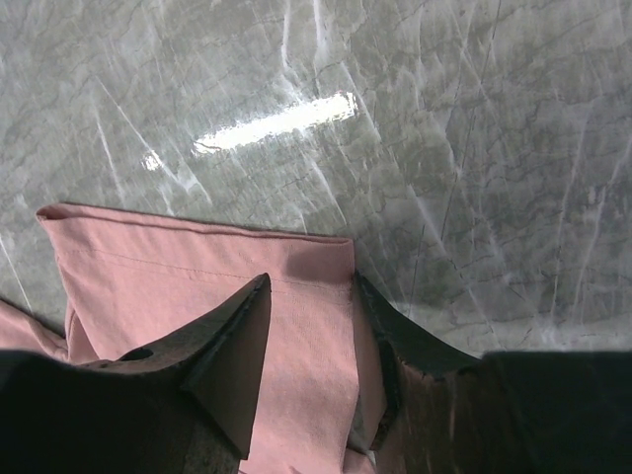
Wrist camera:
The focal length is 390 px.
Is the target, the pink fabric located at <141, 274>, left or right of where the fingers are?
A: right B: left
B
Project the fingertip-to-pink fabric located at <141, 274> vector onto the approach axis: how long is it?
A: 0.028 m B: 0.008 m C: 0.015 m
A
